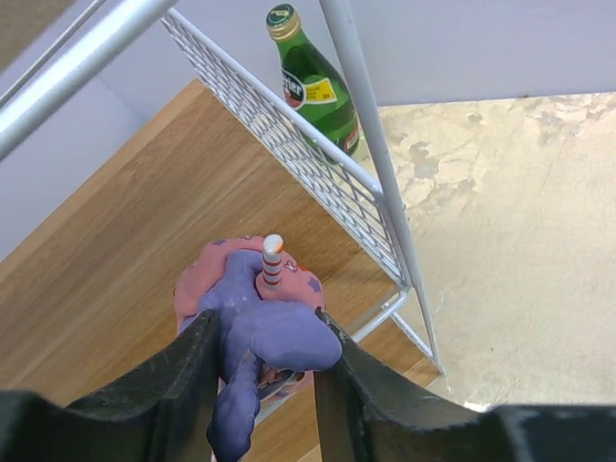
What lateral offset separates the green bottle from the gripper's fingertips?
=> Around 4.3 cm to the right.
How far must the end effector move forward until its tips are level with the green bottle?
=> Something like 31.8 cm.
